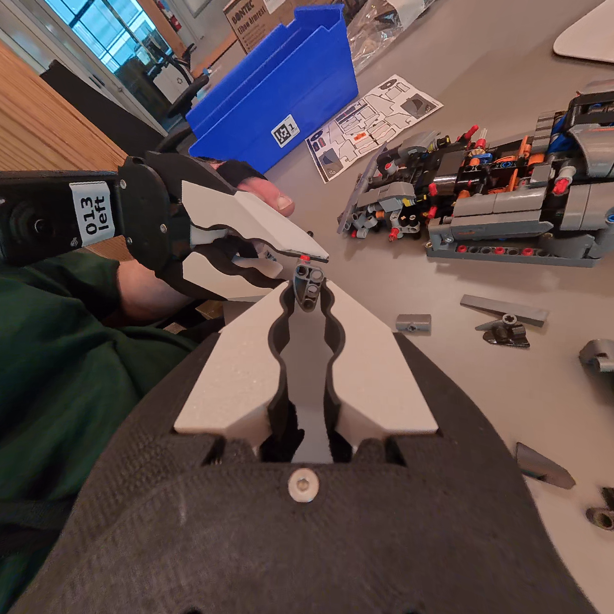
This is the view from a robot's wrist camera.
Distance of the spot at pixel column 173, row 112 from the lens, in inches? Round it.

44 in

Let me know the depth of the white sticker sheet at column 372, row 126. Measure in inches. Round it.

14 in

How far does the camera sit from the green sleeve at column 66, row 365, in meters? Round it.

0.23 m

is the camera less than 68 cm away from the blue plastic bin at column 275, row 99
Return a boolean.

true

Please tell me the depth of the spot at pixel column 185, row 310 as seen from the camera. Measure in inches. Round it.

21 in

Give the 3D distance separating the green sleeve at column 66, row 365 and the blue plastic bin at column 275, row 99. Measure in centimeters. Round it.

42 cm

